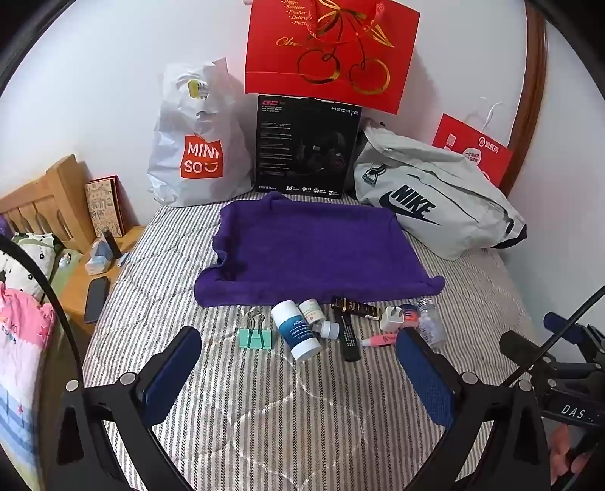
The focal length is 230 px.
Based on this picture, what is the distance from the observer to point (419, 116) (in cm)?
45.4

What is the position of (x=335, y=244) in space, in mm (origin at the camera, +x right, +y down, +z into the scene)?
(66, -34, 424)

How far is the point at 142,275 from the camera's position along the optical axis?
0.337 metres

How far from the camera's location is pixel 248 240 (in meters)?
0.408

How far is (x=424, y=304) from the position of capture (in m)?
0.331

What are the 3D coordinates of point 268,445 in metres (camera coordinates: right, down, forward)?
(-0.034, 0.203, 0.197)

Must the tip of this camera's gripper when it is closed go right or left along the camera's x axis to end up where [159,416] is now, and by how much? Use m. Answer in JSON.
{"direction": "left", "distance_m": 0.050}

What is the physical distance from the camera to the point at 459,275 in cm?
41.1

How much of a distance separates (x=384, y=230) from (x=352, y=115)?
0.815ft

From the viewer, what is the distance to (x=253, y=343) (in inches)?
11.08

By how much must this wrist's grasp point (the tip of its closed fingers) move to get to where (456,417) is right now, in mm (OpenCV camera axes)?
(50, 14, -82)

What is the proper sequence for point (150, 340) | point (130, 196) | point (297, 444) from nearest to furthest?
1. point (297, 444)
2. point (150, 340)
3. point (130, 196)

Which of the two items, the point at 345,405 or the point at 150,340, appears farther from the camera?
the point at 150,340

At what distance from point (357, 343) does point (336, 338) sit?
0.030 meters

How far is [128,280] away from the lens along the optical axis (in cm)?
32.6

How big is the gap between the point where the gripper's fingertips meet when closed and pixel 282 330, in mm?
157

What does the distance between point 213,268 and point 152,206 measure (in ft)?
1.739

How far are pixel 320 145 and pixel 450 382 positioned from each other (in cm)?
48.1

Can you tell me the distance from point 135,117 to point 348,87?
1.816 feet

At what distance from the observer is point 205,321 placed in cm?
29.9

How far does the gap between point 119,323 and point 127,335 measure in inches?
1.17

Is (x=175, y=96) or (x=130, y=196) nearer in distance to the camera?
(x=175, y=96)

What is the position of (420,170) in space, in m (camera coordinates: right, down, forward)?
(0.261, -0.198, 0.422)

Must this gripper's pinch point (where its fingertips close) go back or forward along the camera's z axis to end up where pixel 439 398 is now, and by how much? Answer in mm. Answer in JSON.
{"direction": "back", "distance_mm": 68}

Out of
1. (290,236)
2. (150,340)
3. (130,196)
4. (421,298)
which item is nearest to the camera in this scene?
(150,340)

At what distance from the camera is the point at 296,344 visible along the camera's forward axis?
0.857 ft

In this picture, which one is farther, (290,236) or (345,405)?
(290,236)
